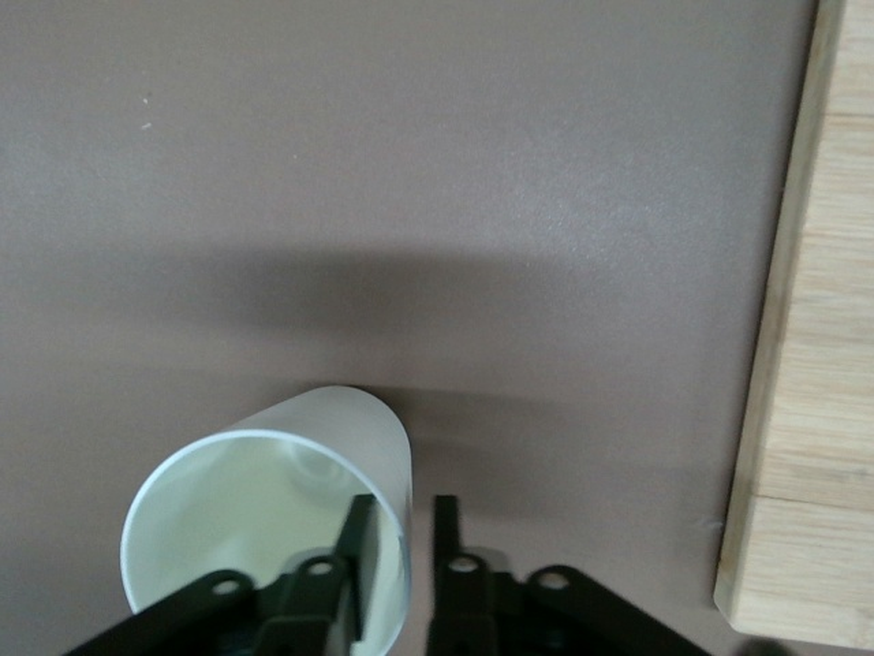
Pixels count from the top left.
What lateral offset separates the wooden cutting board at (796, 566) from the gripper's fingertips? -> Right 14.7 centimeters
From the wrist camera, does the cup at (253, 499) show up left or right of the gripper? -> Left
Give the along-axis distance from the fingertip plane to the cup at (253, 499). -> About 2.4 centimeters
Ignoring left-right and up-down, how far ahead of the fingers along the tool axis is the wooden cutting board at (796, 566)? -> About 3.0 centimeters
